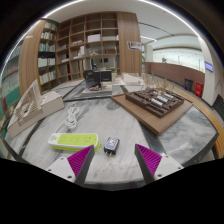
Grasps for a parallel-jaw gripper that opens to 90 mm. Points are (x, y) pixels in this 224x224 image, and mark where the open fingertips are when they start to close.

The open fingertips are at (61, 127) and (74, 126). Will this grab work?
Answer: No

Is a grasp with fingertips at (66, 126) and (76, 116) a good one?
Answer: No

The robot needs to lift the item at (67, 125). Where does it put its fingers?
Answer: [[63, 123], [79, 119]]

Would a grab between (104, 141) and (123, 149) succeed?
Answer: Yes

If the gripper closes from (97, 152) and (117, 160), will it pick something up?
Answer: No

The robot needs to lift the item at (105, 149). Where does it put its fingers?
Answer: [[103, 145], [121, 149]]

